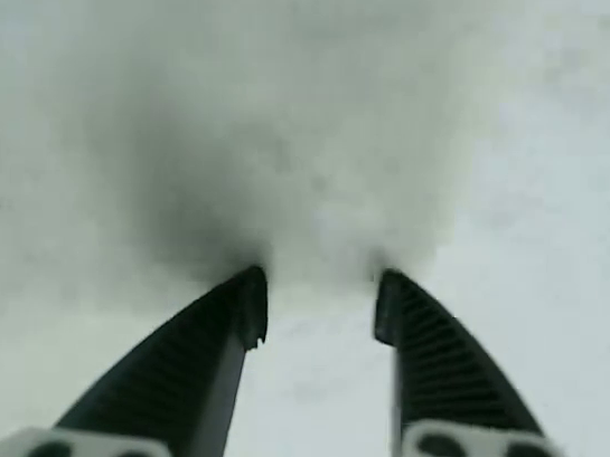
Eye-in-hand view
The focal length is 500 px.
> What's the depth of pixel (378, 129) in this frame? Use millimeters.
Roughly 123 millimeters from the viewpoint.
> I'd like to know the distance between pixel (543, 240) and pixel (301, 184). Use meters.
Roughly 0.077 meters.
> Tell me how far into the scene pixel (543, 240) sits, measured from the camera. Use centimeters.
Depth: 15.0 centimeters.
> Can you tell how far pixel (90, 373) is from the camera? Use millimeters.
I'd say 136 millimeters.
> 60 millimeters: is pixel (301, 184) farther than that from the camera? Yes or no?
yes
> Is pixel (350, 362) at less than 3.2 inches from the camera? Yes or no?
no
